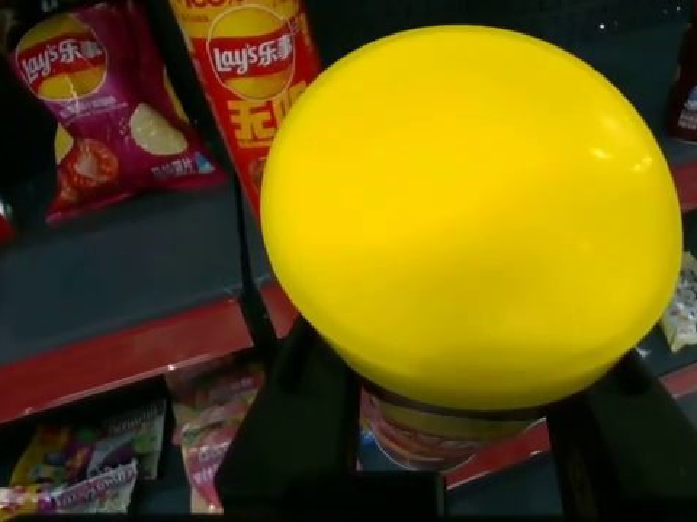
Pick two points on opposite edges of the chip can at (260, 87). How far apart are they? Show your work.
Real span ≈ 6.6 cm
Edge pixels: (210, 107), (318, 66)
Apparent span = √((318 - 210)² + (107 - 66)²) = 116 px
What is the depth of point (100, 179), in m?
0.42
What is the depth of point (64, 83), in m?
0.39
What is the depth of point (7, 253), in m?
0.41
